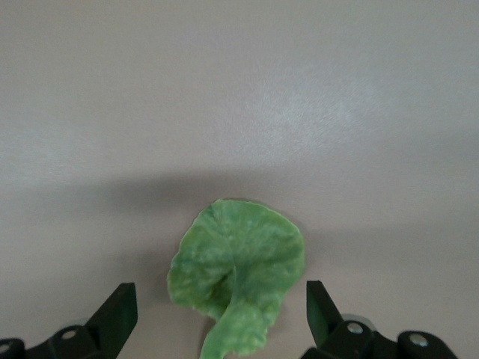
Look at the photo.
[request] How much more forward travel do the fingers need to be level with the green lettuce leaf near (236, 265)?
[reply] The green lettuce leaf near (236, 265) is 0.073 m ahead.
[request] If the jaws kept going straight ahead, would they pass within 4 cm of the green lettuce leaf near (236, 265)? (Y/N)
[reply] Y.
